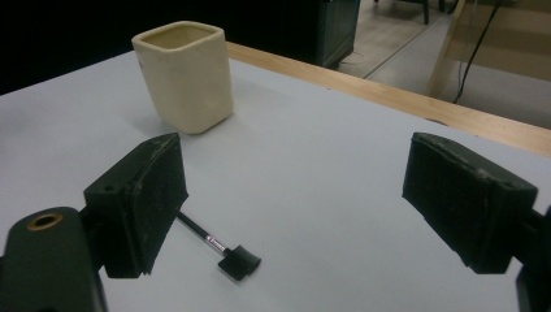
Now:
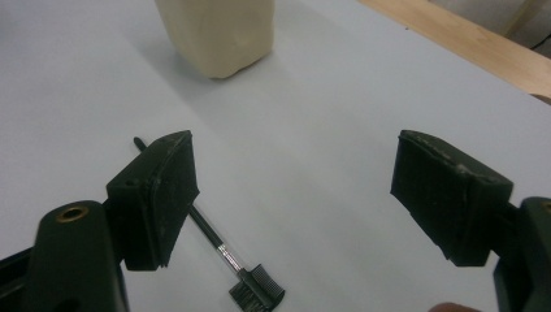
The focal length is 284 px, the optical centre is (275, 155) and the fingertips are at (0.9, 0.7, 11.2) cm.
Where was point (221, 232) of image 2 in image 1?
[207, 228]
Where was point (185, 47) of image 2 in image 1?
[169, 114]
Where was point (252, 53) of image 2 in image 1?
[219, 114]
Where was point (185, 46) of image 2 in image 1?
[169, 113]
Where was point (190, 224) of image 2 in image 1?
[180, 226]
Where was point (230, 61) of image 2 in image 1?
[203, 119]
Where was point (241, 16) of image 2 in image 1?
[208, 86]
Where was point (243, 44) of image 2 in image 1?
[211, 106]
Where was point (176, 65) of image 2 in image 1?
[162, 131]
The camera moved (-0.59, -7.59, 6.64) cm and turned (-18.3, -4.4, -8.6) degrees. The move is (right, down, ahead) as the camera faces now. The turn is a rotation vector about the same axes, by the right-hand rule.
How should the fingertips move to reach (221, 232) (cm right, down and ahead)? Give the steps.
Same point in image 1: (207, 228)
Lens distortion: small
Corrected for the turn = (207, 228) rotated by (18.3, 4.4, 8.6) degrees = (228, 127)
Disparity in y = 127 − 232 = -105 px
Pixels from centre = 127 − 155 = -28 px
Depth = (focal length × move down − pixels from centre × move ahead) / disparity = (284 × (-7.59) − (-28) × 6.64) / (-105) = (-2155.56 − (-185.92)) / (-105) = -1969.64 / (-105) = 18.8 cm
Right of the camera = (x − centre x) × depth / focal length = (221 − 275) × 18.8 / 284 = -3.6 cm
Down from the camera = (y − centre y) × depth / focal length = (232 − 155) × 18.8 / 284 = 5.1 cm
Offset = (right, down, depth) − fingertips = (-3.6, 5.1, 18.8) − (0.9, 0.7, 11.2) = (-4.5, 4.4, 7.6) cm
Between the fingers? no
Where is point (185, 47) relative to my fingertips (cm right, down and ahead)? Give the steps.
Same point in image 1: (169, 114)
Lens distortion: small
Corrected for the turn = (169, 114) rotated by (18.3, 4.4, 8.6) degrees = (198, 0)
Disparity in y = 0 − 47 = -47 px
Pixels from centre = 0 − 155 = -155 px
Depth = (focal length × move down − pixels from centre × move ahead) / disparity = (284 × (-7.59) − (-155) × 6.64) / (-47) = (-2155.56 − (-1029.2)) / (-47) = -1126.36 / (-47) = 24.0 cm
Right of the camera = (x − centre x) × depth / focal length = (185 − 275) × 24.0 / 284 = -7.6 cm
Down from the camera = (y − centre y) × depth / focal length = (47 − 155) × 24.0 / 284 = -9.1 cm
Offset = (right, down, depth) − fingertips = (-7.6, -9.1, 24.0) − (0.9, 0.7, 11.2) = (-8.5, -9.8, 12.8) cm
Between the fingers? no
